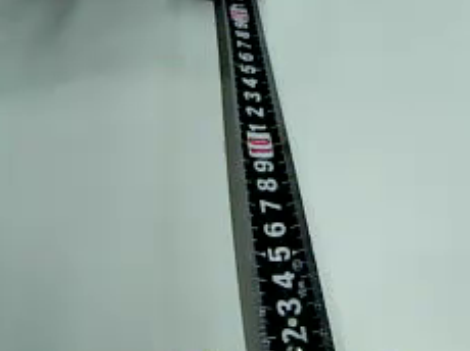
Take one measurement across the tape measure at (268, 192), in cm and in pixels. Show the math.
True span ~ 2.5 cm
Endpoints: (234, 200), (296, 187)
Span in pixels = sqrt((296 - 234)**2 + (200 - 187)**2) = 63 px
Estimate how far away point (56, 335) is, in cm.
13.3
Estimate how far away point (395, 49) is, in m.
0.242
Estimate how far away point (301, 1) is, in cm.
26.7
